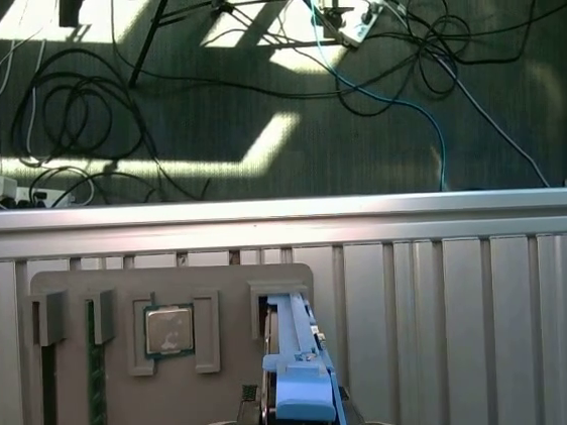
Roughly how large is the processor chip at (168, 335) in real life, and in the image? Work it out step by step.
Actual size ≈ 3.4 cm
Opposite edges: (168, 306), (169, 355)
Size in the image = sqrt((169 - 168)^2 + (355 - 306)^2) = 49 px
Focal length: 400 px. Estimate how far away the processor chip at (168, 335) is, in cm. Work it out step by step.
Distance = focal length * actual size / size in the image = 400 * 3.4 / 49 = 27.8 cm
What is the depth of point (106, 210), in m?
0.299
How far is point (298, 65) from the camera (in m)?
1.153
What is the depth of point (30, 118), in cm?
111.3
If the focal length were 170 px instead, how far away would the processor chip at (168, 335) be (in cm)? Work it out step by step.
Distance = focal length * actual size / size in the image = 170 * 3.4 / 49 = 11.8 cm
